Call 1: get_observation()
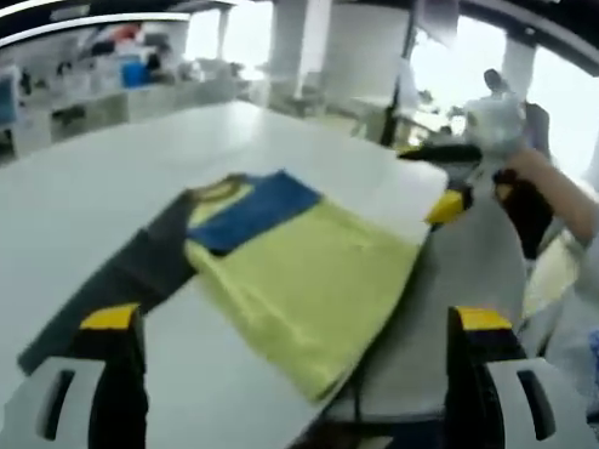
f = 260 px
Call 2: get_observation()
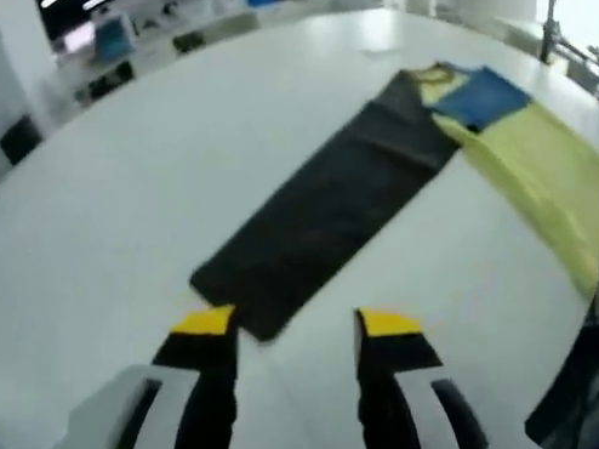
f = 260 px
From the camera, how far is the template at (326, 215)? Around 0.227 metres.
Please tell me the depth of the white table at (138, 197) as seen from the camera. Estimated at 0.280 metres.
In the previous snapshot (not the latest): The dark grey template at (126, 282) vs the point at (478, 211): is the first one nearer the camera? yes
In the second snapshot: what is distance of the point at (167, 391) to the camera I'd estimate 0.052 metres.
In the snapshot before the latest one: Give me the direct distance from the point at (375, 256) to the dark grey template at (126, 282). I'd say 0.396 metres.
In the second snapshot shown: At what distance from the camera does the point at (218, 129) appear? Looks like 0.344 metres.
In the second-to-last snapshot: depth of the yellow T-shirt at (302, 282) Maybe 0.367 metres.
